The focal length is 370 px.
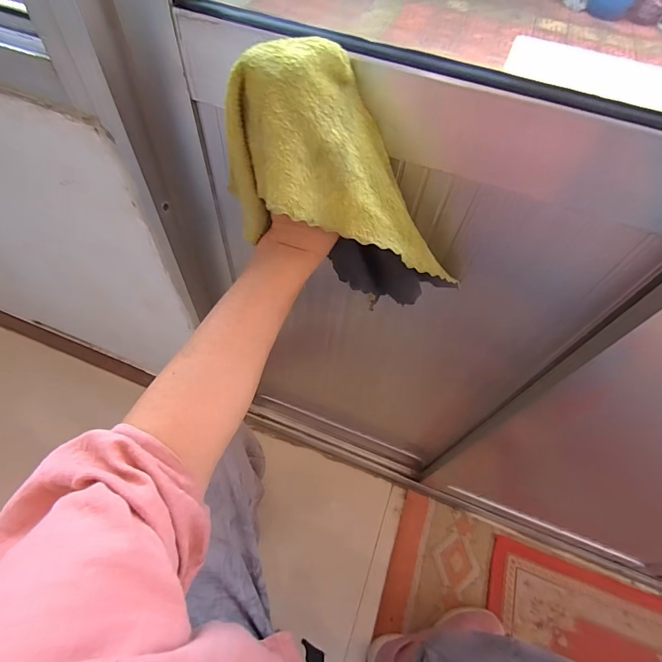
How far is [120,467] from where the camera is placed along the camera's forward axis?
0.23m

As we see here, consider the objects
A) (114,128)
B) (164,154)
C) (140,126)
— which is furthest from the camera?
(164,154)

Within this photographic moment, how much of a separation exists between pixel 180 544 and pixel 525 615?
0.88 metres

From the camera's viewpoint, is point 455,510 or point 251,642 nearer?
point 251,642

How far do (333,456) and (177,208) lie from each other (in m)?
0.72

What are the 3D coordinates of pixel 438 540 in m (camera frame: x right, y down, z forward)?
(0.246, 0.479, 0.855)

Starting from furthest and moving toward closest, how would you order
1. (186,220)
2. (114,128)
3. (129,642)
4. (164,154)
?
1. (186,220)
2. (164,154)
3. (114,128)
4. (129,642)

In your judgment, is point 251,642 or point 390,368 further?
point 390,368

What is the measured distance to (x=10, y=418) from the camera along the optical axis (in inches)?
50.82

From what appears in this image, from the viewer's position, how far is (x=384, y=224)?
0.914 feet

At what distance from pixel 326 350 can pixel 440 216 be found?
604 mm

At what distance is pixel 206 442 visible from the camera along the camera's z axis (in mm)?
286

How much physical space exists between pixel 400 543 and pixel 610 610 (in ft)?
1.54

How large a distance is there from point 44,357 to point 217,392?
142.9cm

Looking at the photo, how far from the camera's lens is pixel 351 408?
3.016 feet

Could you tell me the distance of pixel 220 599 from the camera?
1.374 ft

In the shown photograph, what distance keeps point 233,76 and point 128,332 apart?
0.72m

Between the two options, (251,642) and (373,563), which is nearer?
(251,642)

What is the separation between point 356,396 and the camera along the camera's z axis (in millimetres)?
912

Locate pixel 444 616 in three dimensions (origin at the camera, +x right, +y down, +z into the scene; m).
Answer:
(0.239, 0.598, 0.783)

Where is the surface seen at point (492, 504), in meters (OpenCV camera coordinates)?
(0.380, 0.409, 0.878)

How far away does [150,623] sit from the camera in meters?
0.18

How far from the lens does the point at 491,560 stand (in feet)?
2.75
